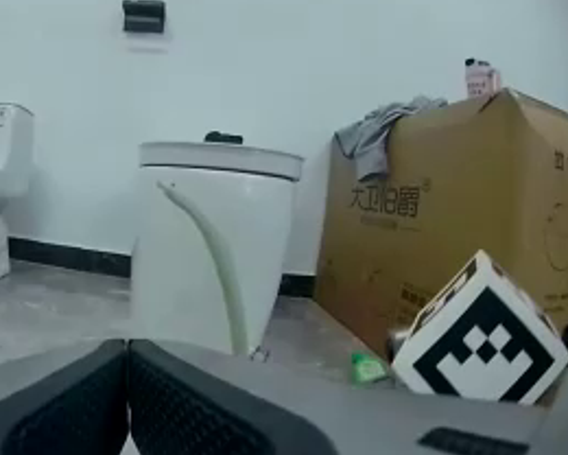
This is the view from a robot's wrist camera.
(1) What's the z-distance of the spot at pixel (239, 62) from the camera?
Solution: 124.7 cm.
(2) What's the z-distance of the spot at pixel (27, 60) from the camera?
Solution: 94.9 cm.
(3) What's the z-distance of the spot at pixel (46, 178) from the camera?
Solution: 105.4 cm.
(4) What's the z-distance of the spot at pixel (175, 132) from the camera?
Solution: 120.3 cm.
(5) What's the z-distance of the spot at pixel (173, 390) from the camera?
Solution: 8.9 cm.
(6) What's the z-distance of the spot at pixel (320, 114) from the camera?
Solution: 138.1 cm.
